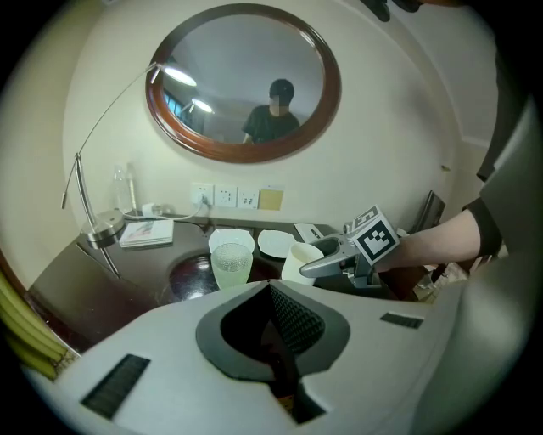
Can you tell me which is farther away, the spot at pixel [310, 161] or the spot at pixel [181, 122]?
spot at pixel [310, 161]

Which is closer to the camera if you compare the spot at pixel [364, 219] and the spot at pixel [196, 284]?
spot at pixel [364, 219]

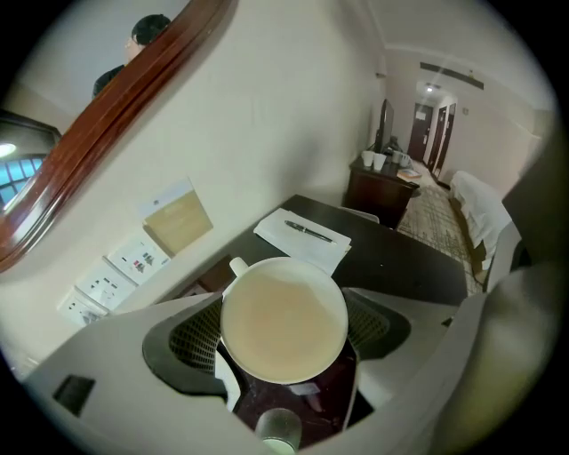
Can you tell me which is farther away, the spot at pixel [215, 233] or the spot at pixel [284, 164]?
spot at pixel [284, 164]

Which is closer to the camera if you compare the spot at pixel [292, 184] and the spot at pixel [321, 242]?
spot at pixel [321, 242]

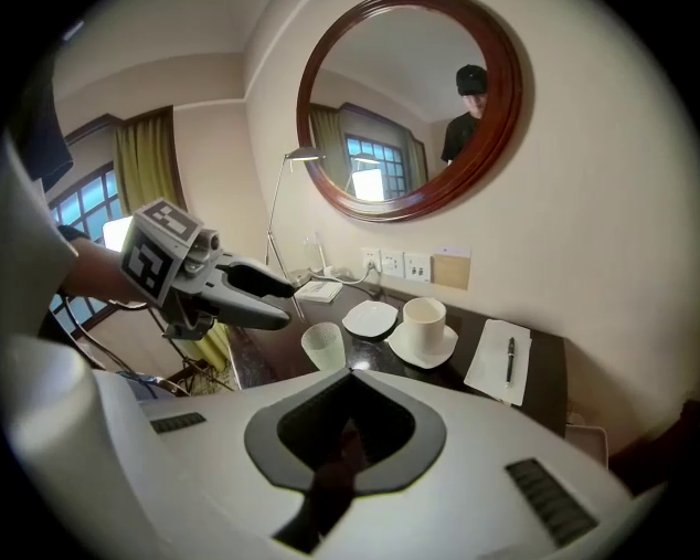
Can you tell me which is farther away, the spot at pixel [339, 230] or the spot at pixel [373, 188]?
spot at pixel [339, 230]

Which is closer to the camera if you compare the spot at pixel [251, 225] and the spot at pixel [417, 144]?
spot at pixel [417, 144]

